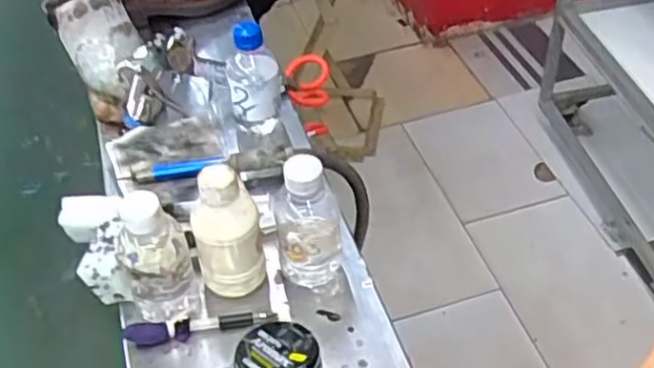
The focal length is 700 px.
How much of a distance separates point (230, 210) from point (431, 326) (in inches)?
40.69

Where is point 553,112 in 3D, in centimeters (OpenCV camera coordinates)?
(60.0, -18.8, 184.7)

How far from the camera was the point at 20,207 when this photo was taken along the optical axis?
2.576ft

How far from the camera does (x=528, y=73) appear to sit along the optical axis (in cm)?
209.0

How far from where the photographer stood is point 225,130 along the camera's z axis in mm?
868

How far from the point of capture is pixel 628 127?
1.93m

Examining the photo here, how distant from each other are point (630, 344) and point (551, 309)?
0.18 m

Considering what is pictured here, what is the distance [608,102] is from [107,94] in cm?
154.1

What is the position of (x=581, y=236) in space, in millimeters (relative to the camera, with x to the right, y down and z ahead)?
(619, 129, 1698)

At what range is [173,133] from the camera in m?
0.78

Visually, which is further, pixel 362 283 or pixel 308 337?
pixel 362 283

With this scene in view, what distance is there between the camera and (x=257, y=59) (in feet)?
2.57

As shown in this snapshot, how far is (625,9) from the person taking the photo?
5.548ft

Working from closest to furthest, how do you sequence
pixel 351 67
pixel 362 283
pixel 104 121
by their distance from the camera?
1. pixel 362 283
2. pixel 104 121
3. pixel 351 67

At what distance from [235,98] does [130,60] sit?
130mm

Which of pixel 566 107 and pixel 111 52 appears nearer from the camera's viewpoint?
pixel 111 52

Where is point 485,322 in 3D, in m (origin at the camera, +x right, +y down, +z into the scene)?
(0.352, 0.308, 1.548)

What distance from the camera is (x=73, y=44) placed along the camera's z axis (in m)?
0.80

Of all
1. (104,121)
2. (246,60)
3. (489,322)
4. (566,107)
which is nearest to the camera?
(246,60)

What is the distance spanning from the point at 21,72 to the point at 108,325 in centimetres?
46.8

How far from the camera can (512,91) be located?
2.14 metres

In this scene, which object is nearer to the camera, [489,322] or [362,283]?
[362,283]

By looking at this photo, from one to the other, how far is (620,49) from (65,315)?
1498 mm
